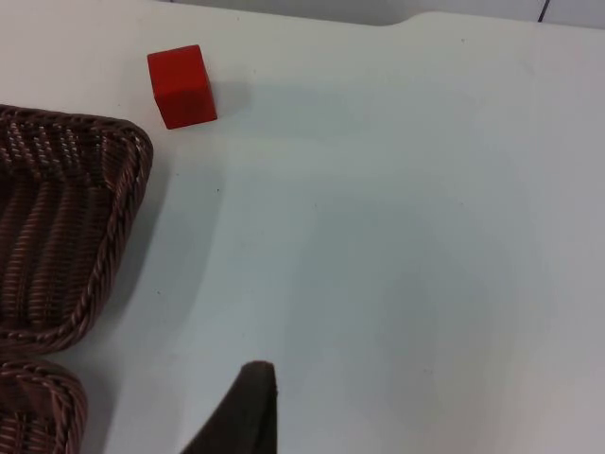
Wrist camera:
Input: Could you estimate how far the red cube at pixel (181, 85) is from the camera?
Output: 50.8 cm
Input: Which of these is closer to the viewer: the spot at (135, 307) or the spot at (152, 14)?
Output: the spot at (135, 307)
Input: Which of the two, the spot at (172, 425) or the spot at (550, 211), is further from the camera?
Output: the spot at (550, 211)
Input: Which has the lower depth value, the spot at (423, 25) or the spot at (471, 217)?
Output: the spot at (471, 217)
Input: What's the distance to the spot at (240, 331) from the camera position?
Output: 45.7 cm
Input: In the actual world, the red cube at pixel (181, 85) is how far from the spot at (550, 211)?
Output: 33.5 cm
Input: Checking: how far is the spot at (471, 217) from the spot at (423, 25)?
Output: 22.7 cm
